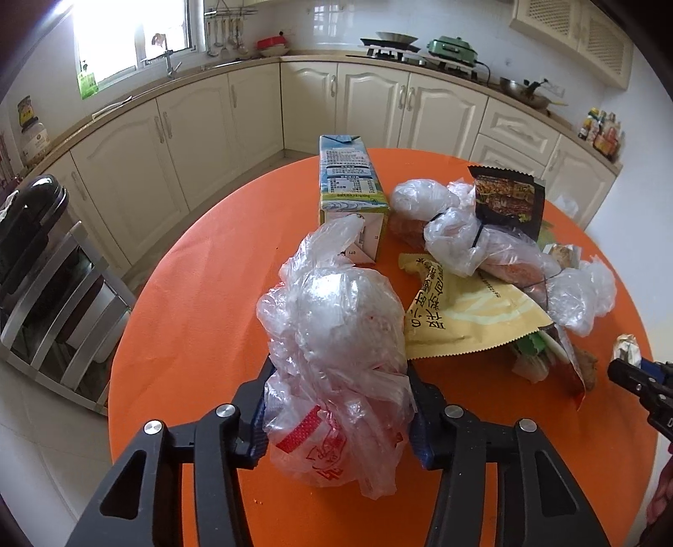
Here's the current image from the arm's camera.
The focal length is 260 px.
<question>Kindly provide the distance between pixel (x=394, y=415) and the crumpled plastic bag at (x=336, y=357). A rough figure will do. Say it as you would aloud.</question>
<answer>Three centimetres.</answer>
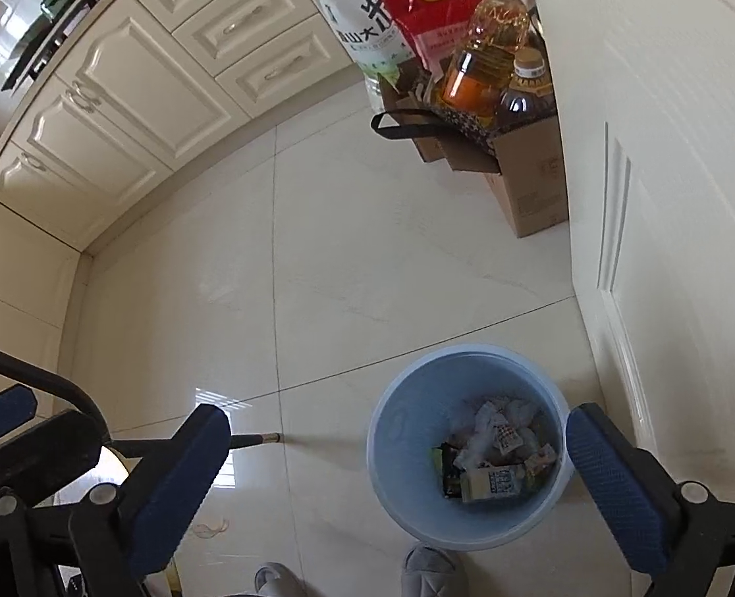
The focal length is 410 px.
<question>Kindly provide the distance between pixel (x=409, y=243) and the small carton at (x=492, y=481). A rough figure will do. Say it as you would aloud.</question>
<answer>Fifty-six centimetres.</answer>
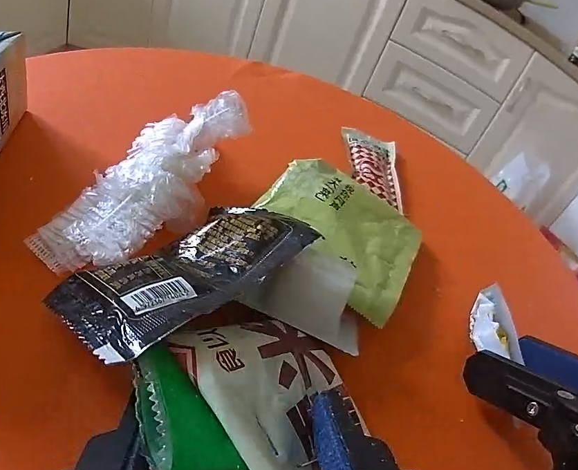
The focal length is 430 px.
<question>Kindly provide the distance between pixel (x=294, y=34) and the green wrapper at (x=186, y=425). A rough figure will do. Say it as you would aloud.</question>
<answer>One hundred fifty-six centimetres.</answer>
